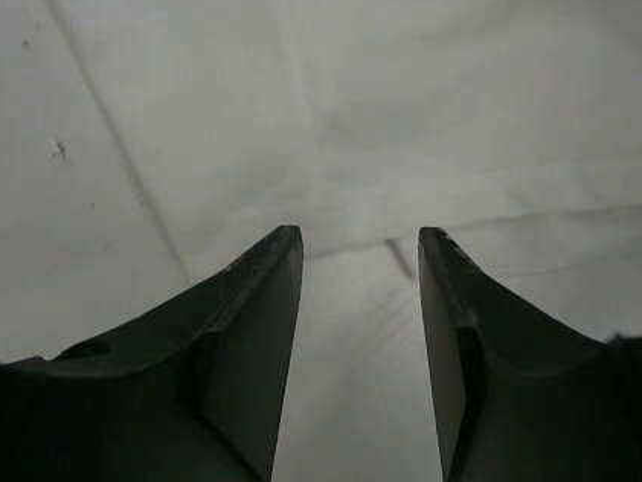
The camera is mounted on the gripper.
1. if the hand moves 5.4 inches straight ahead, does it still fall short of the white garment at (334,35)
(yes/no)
no
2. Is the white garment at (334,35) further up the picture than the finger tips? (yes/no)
yes
